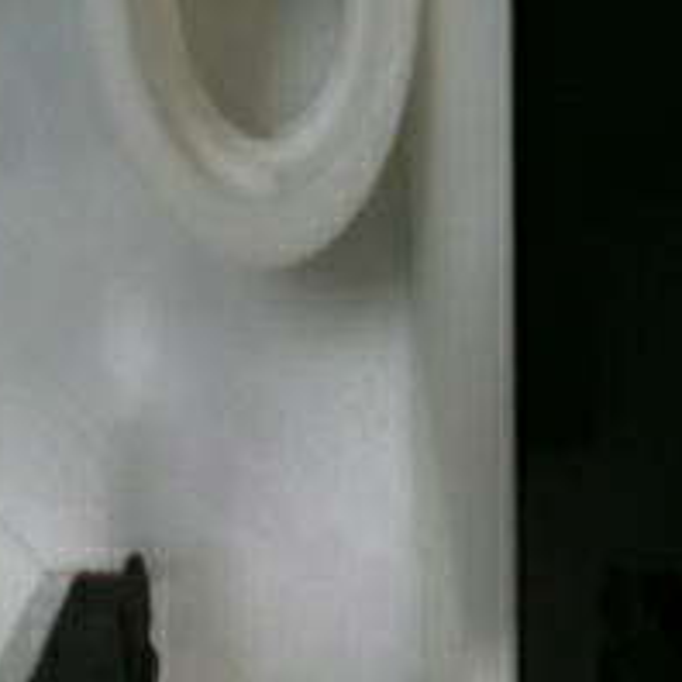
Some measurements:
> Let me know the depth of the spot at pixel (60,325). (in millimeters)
Roughly 84 mm.
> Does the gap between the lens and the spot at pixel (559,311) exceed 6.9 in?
nope
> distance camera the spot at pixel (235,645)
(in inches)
Looks like 3.8 in.
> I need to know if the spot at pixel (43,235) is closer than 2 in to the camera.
nope
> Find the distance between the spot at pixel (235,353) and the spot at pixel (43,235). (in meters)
I get 0.030 m.
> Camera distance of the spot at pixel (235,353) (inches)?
I'd say 3.4 in.
